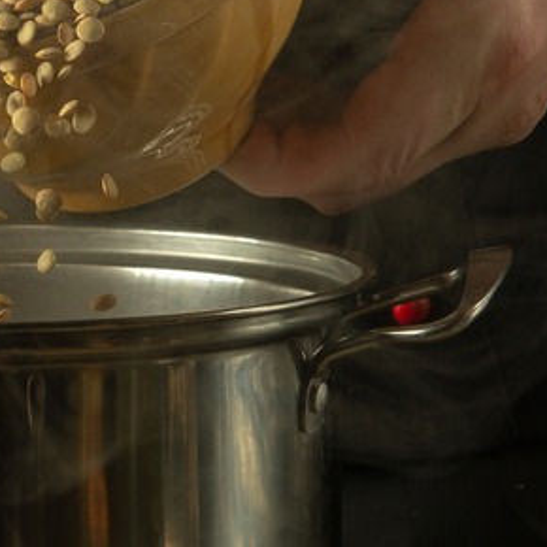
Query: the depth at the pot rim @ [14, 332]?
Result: Estimated at 50.4 cm.
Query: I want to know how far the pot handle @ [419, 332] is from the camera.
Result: Its depth is about 54.3 cm.
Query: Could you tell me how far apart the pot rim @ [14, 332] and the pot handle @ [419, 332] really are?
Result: About 11.1 cm, straight-line.
